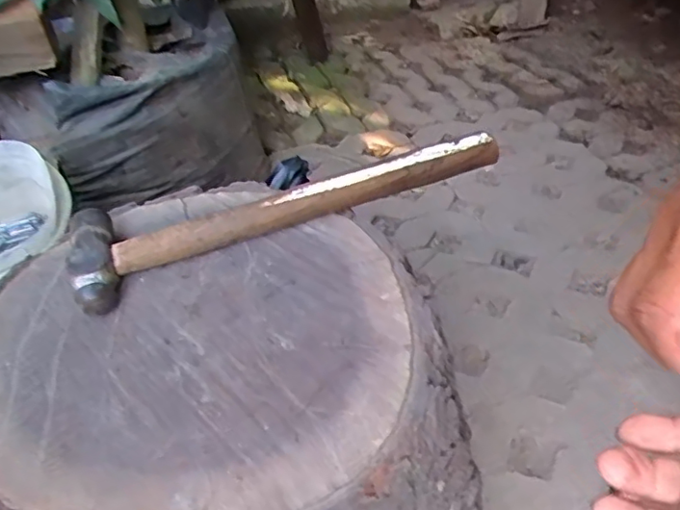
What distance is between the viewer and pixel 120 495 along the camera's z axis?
26.4cm

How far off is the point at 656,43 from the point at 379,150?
836mm

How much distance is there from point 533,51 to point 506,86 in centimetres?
20.5

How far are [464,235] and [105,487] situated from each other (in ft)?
2.554

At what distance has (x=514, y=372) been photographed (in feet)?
2.471

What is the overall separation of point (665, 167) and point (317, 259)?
37.38 inches

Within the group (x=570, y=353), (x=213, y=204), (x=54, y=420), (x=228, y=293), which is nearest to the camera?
(x=54, y=420)

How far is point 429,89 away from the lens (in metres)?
1.391

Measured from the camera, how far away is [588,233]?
0.960 meters

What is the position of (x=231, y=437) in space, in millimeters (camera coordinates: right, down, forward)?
(-51, 86, 282)

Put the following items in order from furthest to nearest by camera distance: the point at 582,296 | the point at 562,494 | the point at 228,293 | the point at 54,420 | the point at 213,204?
the point at 582,296
the point at 562,494
the point at 213,204
the point at 228,293
the point at 54,420

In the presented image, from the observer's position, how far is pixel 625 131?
1185 millimetres

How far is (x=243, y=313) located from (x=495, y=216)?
72.9cm

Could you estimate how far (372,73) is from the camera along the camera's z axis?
1.479 metres

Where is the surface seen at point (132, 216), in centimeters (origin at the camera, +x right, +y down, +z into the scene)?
(-14.3, -2.6, 41.2)

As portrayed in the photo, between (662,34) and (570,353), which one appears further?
(662,34)

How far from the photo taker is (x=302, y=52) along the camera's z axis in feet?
5.511

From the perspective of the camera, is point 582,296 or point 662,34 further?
point 662,34

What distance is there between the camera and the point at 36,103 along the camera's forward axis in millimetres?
837

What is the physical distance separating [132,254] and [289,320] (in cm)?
10.7

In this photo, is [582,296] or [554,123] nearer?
[582,296]

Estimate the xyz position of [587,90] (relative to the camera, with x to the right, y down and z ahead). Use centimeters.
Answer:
(54.7, -36.4, 132.4)

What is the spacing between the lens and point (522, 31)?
1.617m
